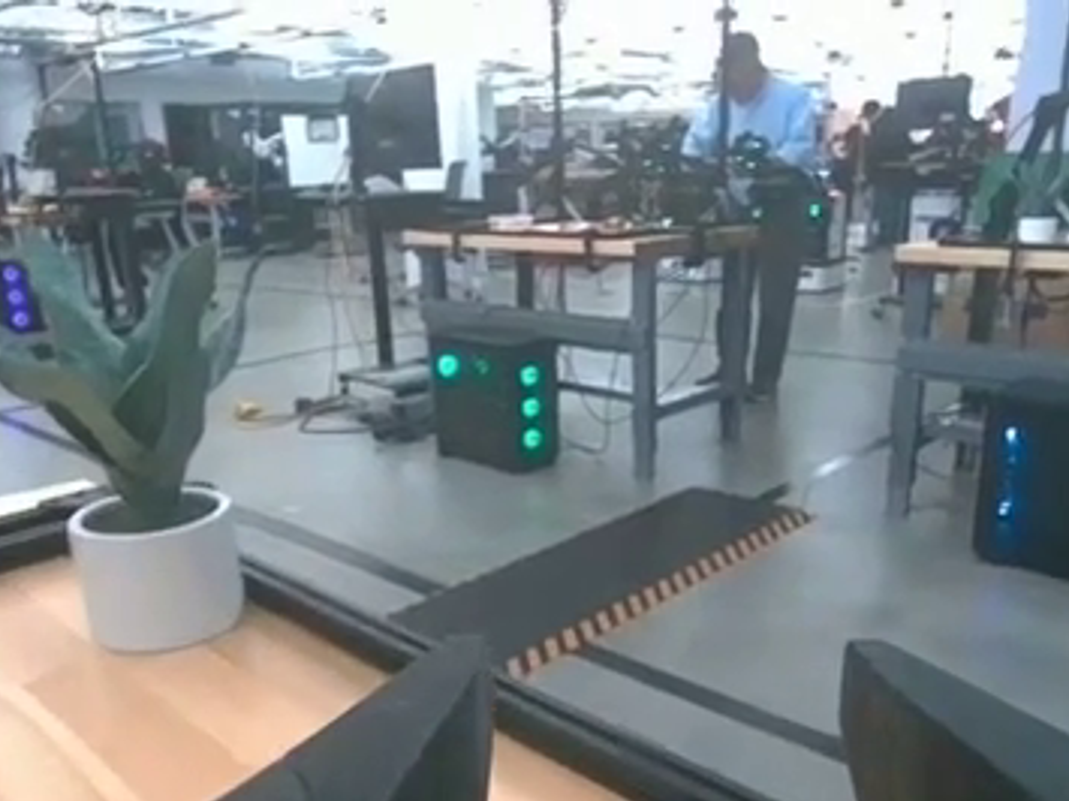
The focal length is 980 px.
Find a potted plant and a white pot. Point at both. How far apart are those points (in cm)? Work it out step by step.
Potted plant: pixel (124, 386), depth ≈ 54.4 cm
White pot: pixel (158, 576), depth ≈ 57.6 cm
Offset in the image plane ≈ 10.7 cm
Depth offset = 57.6 - 54.4 = 3.2 cm
Total distance = √(offset in the image plane² + depth offset²) = √(10.7² + 3.2²) = 11.2 cm
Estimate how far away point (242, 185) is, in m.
4.839
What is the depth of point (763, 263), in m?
4.150
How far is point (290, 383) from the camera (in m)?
5.260
